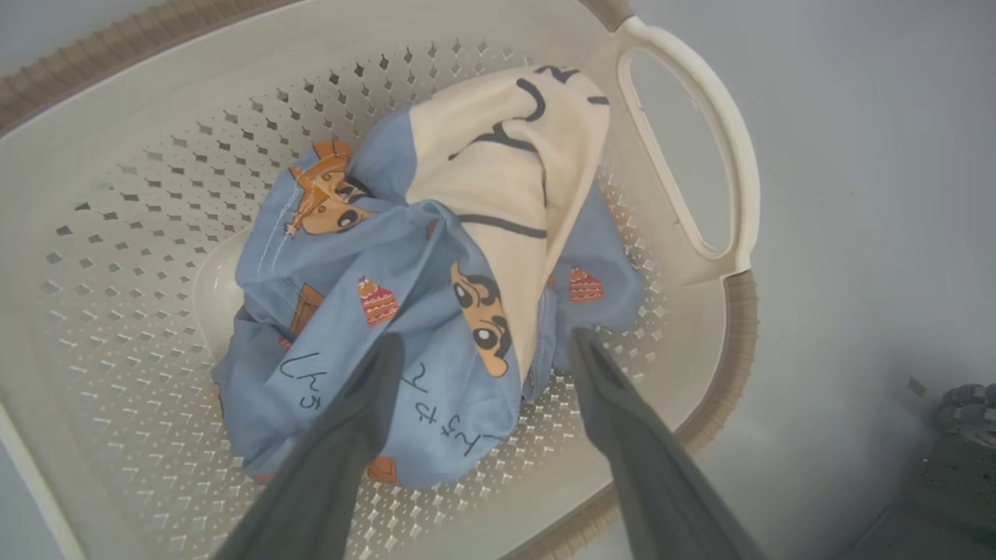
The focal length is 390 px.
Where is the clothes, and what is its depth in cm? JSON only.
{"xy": [373, 257], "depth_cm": 15.6}
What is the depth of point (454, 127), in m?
0.129
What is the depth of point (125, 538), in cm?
14.8
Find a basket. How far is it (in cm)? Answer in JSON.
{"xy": [156, 195], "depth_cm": 18.4}
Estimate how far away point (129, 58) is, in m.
0.129
